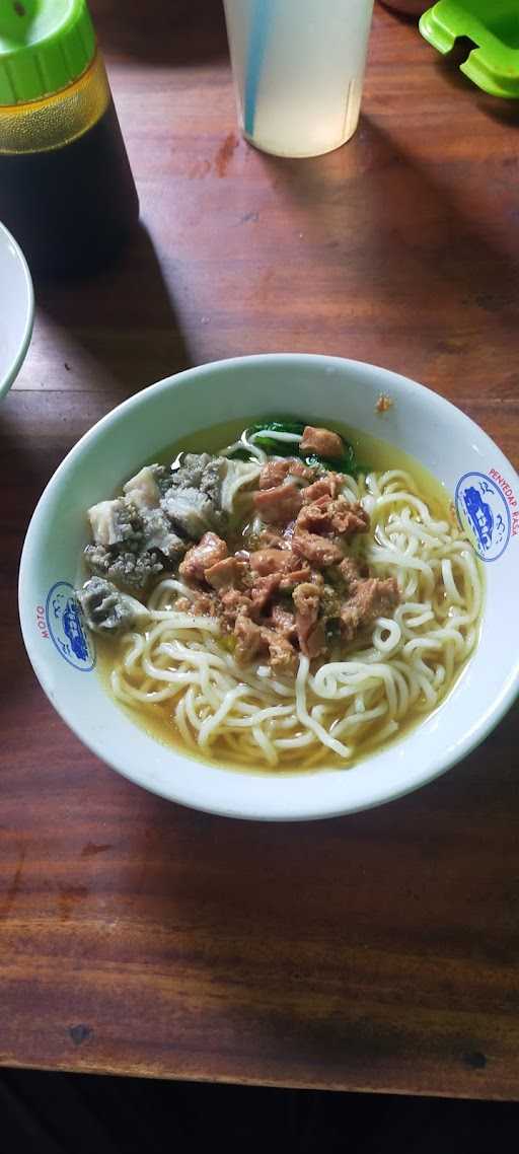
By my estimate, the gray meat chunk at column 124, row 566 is 43.2 cm from the camera.
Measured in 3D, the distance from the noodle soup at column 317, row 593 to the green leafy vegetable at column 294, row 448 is 7.1 cm.
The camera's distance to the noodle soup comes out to 42.0 cm.
